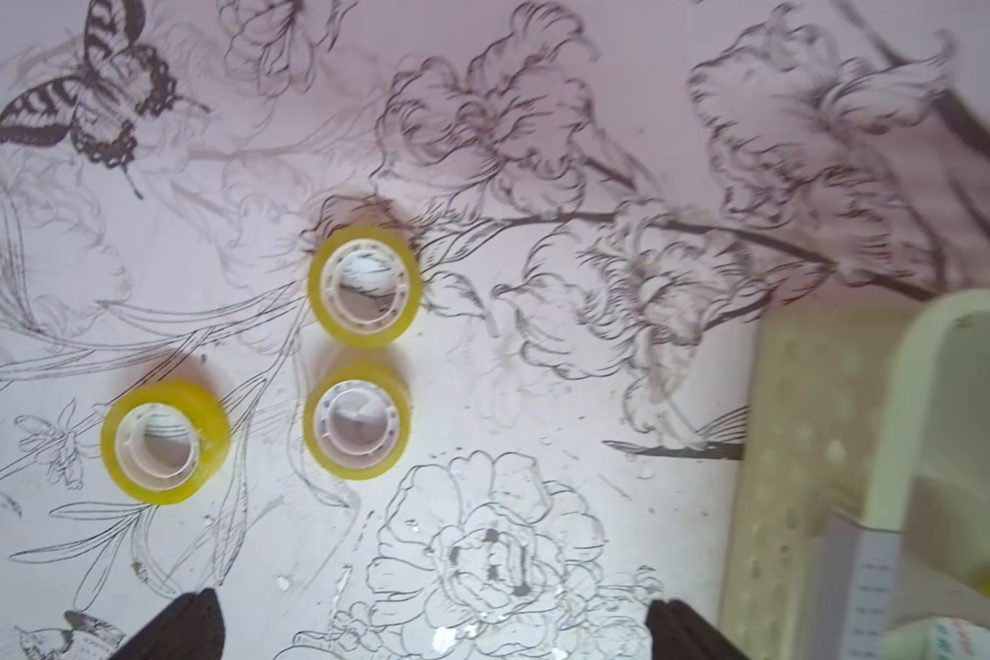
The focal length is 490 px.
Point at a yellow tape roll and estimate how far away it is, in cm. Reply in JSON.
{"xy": [167, 435], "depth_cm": 22.1}
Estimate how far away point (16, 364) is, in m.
0.217
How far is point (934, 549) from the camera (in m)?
0.221
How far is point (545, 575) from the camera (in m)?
0.227
